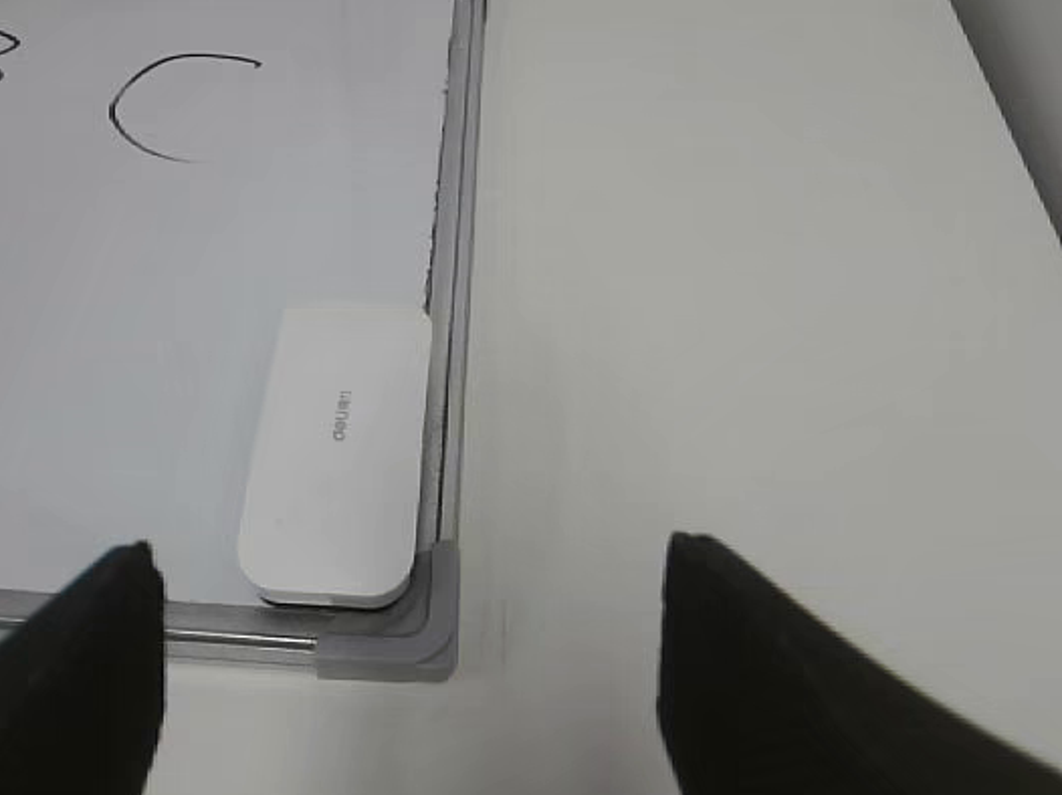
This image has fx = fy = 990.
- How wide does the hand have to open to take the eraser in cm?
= 6.6
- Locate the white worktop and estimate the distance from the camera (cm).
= (739, 257), 46.8 centimeters
